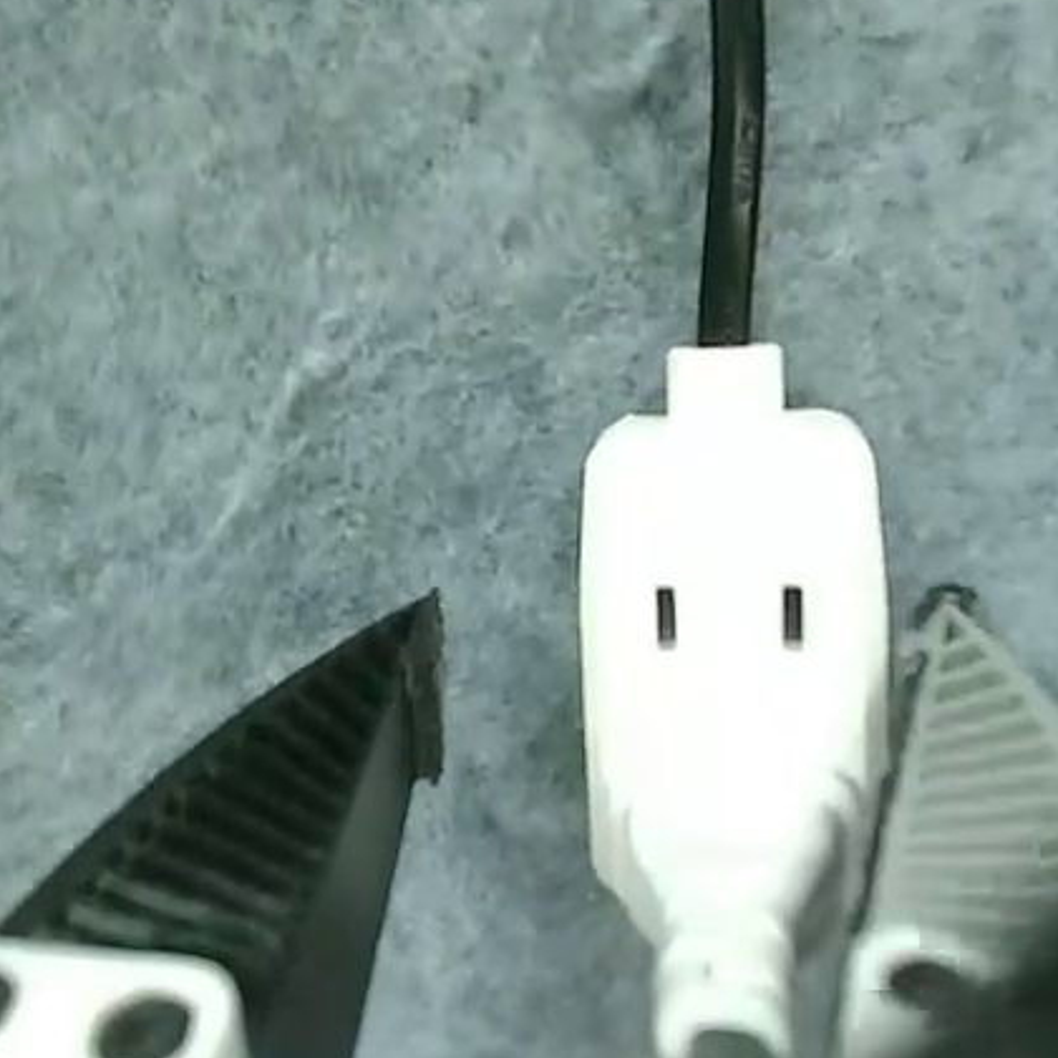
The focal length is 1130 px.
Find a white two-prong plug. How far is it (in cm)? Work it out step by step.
Pixel: (736, 615)
Endpoints: (585, 707), (887, 707)
Size in pixels = 887 − 585 = 302 px
Actual size ≈ 2.8 cm
Distance from the camera = focal length × actual size ÷ size in pixels = 1130 × 2.8 ÷ 302 = 10.5 cm
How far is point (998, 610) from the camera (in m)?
0.128
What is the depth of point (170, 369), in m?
0.129
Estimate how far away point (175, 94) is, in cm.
12.3
